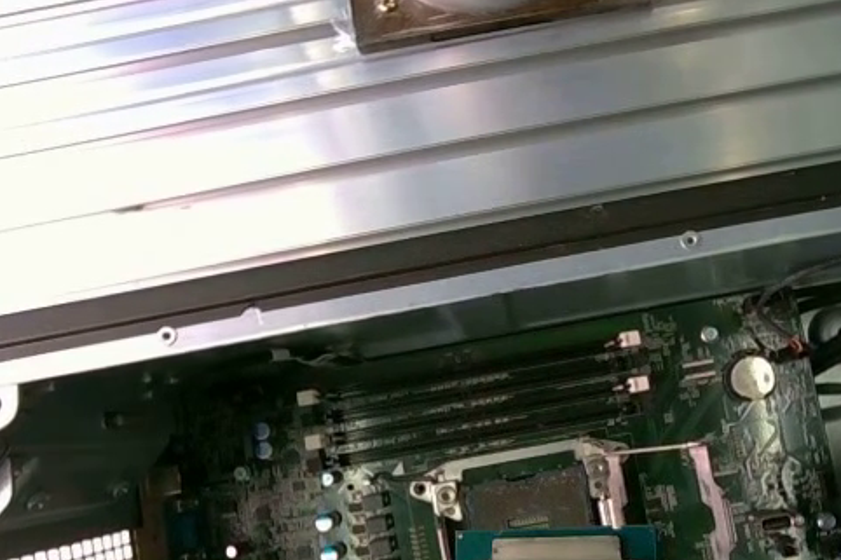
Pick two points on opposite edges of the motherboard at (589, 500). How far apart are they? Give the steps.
Real span ≈ 30.6 cm
Edges: (164, 500), (834, 500)
Span in pixels = 834 - 164 = 670 px
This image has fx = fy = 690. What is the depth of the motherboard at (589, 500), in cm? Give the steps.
Distance from the camera = focal length · real span / span in pixels = 690 · 30.6 / 670 = 31.5 cm
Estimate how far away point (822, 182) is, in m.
0.18
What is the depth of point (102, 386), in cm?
23.3
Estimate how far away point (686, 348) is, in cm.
32.4
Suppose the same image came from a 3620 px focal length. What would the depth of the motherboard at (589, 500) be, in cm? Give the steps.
Distance from the camera = focal length · real span / span in pixels = 3620 · 30.6 / 670 = 165.3 cm
